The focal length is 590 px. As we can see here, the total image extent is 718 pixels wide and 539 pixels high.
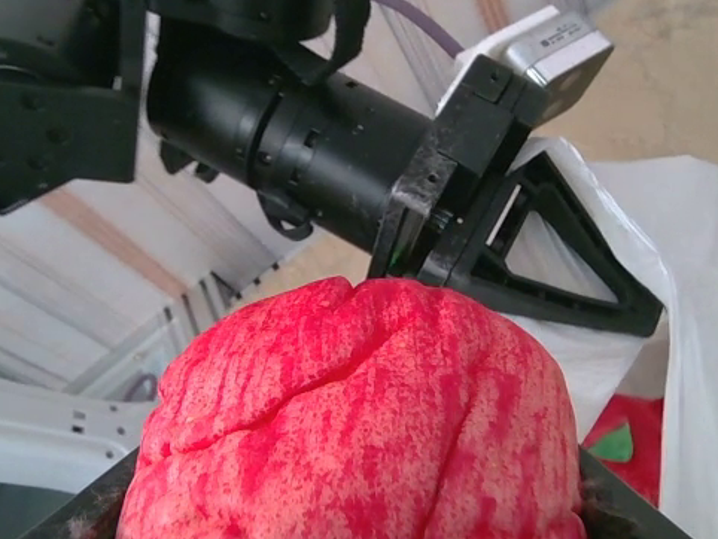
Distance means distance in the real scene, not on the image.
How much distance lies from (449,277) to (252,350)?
12.6 cm

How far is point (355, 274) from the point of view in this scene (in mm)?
642

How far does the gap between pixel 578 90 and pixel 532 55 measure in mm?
37

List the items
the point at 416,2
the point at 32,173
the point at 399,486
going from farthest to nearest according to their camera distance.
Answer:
the point at 416,2 > the point at 32,173 > the point at 399,486

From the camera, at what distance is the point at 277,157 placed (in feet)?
0.683

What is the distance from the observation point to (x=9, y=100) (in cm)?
17.8

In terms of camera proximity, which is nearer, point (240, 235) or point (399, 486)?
point (399, 486)

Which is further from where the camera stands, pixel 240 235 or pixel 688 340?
pixel 240 235

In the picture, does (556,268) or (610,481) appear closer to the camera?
(610,481)

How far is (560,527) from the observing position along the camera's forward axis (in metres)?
0.069

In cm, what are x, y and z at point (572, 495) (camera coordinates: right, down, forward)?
(2.6, 2.8, 7.3)

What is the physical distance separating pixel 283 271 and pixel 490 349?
0.636m

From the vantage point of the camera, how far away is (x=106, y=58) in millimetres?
202

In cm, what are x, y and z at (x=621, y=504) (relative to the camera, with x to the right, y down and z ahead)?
(3.2, 2.9, 7.1)

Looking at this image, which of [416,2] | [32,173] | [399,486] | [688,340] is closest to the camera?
[399,486]

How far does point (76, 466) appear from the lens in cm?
37.2

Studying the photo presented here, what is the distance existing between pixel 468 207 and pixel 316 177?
0.053 metres

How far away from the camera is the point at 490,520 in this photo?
6.4 centimetres

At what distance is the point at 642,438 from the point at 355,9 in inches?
11.21

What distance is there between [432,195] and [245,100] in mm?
80

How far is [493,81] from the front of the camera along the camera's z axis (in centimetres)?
19.2

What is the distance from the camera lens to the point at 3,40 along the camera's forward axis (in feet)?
0.566

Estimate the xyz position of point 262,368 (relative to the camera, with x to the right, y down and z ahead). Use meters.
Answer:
(-0.012, 0.012, 0.073)
